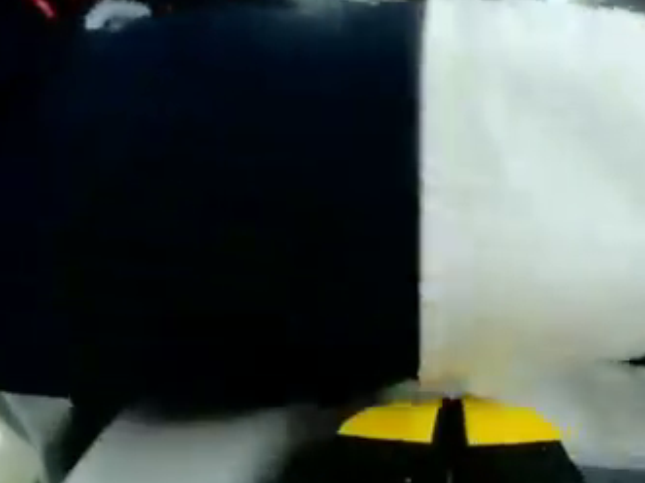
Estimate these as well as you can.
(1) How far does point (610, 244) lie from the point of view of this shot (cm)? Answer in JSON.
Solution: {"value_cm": 6.7}
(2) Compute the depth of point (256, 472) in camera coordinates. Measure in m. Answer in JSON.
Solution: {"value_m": 0.132}
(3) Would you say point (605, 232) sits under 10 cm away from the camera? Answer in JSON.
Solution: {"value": true}
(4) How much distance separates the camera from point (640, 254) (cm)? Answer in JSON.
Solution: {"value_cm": 6.5}
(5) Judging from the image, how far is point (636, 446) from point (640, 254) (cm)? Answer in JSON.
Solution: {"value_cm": 19.9}
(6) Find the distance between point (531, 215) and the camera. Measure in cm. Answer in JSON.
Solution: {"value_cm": 7.2}
